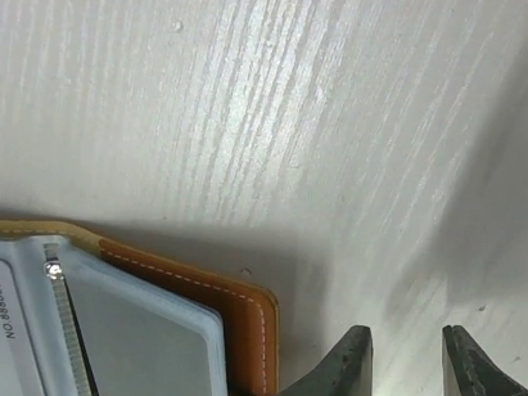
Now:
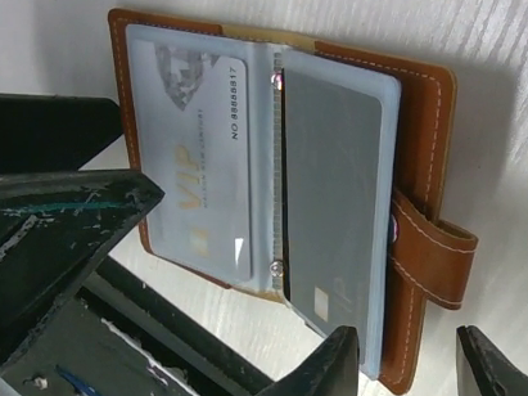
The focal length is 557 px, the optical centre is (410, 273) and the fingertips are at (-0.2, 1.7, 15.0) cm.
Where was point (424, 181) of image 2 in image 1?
[259, 385]
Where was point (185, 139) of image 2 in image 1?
out of view
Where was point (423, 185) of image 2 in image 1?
[259, 388]
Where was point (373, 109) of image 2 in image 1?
[196, 344]
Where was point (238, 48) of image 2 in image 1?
out of view
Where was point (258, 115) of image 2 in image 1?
[38, 310]
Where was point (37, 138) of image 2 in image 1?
out of view
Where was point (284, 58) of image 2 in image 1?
[59, 251]
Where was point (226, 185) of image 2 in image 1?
[9, 382]
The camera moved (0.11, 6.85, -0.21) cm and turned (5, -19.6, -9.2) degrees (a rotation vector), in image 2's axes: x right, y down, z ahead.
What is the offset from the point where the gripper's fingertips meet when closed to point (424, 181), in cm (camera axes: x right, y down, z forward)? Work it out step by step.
In image 1: (259, 385)
Lens distortion: small
With the camera's turn undone = (259, 385) rotated by (-5, 19.6, 9.2) degrees = (432, 421)
Shift in y = 421 − 181 = 240 px
Pixels from centre = 421 − 273 = 148 px
Depth = (focal length × move down − pixels from centre × move ahead) ÷ shift = (557 × 6.85 − 148 × (-0.21)) ÷ 240 = (3815.45 − (-31.08)) ÷ 240 = 3846.53 ÷ 240 = 16.0 cm
Right of the camera = (x − centre x) × depth ÷ focal length = (424 − 410) × 16.0 ÷ 557 = 0.4 cm
Down from the camera = (y − centre y) × depth ÷ focal length = (181 − 273) × 16.0 ÷ 557 = -2.6 cm
From the fingertips = (right, down, depth) − fingertips = (0.4, -2.6, 16.0) − (-0.2, 1.7, 15.0) = (0.6, -4.3, 1.0) cm
Is that point where the fingertips would close? no
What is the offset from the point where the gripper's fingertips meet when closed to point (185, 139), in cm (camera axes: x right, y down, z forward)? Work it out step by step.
In image 1: out of view, so can't triangulate
Depth by eye ≈ 20.6 cm
Right of the camera = (x − centre x) × depth ÷ focal length = (185 − 410) × 20.6 ÷ 557 = -8.3 cm
Down from the camera = (y − centre y) × depth ÷ focal length = (139 − 273) × 20.6 ÷ 557 = -5.0 cm
From the fingertips = (right, down, depth) − fingertips = (-8.3, -5.0, 20.6) − (-0.2, 1.7, 15.0) = (-8.1, -6.7, 5.6) cm
Is that point where the fingertips would close? no
